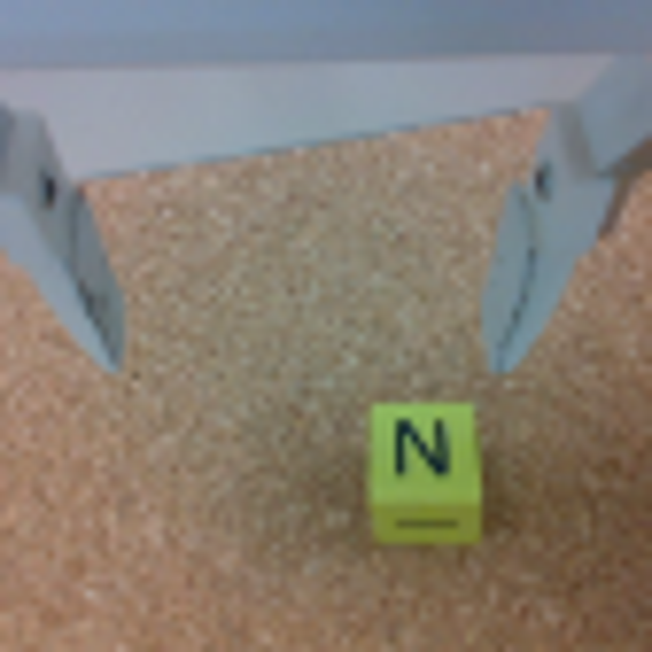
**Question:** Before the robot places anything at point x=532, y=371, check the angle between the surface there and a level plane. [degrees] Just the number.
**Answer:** 0

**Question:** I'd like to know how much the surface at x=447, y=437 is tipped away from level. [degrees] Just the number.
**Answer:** 2

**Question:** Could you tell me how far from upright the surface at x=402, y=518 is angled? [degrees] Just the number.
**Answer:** 2

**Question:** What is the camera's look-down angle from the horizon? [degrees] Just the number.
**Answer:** 54

